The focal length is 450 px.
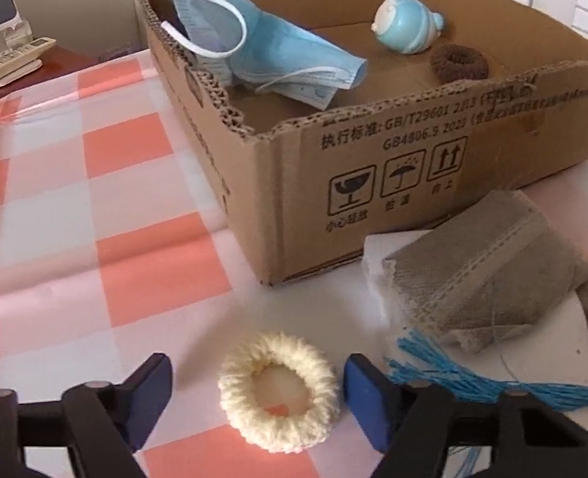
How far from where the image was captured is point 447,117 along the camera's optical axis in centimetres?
16.6

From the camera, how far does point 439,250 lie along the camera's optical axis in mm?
186

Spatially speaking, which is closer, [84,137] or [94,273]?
[94,273]

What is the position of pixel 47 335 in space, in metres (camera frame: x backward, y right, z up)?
(-0.172, -0.108, -0.042)

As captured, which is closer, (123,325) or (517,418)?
(517,418)

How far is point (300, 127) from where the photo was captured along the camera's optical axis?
138 millimetres

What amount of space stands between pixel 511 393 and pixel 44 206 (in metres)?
0.246

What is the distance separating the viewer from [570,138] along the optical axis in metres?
0.223

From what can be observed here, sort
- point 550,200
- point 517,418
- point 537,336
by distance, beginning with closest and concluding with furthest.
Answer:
point 517,418, point 537,336, point 550,200

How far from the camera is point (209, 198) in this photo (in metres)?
0.235

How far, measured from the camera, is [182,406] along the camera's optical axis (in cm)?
15.6

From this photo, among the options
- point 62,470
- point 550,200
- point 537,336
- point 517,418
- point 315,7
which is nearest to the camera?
point 517,418

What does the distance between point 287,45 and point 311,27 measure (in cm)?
13.6

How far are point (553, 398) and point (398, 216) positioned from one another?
0.335ft

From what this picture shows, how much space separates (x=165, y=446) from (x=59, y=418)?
0.072m

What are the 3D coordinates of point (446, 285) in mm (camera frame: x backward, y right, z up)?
(-175, 62, -18)

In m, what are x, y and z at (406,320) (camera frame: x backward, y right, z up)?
(-0.172, 0.045, -0.032)

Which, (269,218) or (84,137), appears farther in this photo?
(84,137)

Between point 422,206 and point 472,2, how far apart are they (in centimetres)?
23.7

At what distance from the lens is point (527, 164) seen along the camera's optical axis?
8.62 inches

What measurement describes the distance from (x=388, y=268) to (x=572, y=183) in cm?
16.1

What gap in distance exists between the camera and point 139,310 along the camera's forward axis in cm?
18.5

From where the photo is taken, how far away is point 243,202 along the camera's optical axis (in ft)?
0.559
